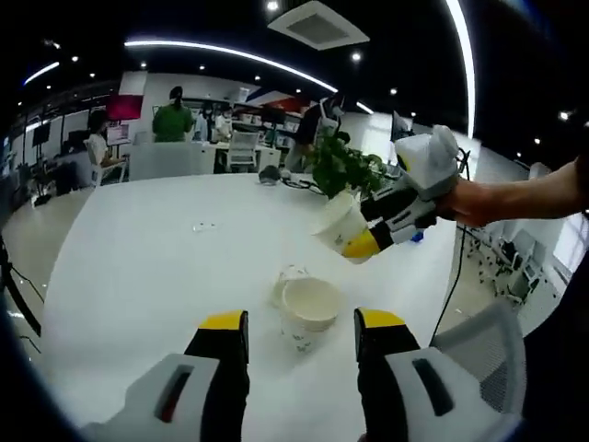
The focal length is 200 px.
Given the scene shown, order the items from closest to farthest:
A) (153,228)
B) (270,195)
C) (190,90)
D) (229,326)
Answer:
1. (229,326)
2. (153,228)
3. (270,195)
4. (190,90)

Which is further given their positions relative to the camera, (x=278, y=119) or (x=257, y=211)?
(x=278, y=119)

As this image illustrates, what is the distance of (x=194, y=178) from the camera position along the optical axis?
3.040ft

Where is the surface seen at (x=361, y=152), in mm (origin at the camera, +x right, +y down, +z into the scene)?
(281, -310, 810)

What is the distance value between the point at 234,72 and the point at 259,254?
5.56 m

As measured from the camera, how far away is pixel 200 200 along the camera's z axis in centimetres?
67.7

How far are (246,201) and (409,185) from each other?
25.02 inches

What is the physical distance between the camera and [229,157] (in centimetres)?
279.4

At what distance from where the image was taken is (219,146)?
2.70 meters

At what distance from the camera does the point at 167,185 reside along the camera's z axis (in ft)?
2.48

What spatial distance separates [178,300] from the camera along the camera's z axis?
0.894ft

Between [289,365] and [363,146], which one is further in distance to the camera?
[363,146]

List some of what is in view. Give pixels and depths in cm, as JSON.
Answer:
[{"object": "white counter", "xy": [166, 258], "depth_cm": 35.7}]

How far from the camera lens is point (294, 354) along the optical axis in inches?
9.50

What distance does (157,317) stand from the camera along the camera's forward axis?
0.23 m

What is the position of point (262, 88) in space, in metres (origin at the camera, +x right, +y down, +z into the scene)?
(-1.120, -4.078, 4.938)

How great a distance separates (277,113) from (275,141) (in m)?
0.68

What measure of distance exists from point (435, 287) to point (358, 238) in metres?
0.42
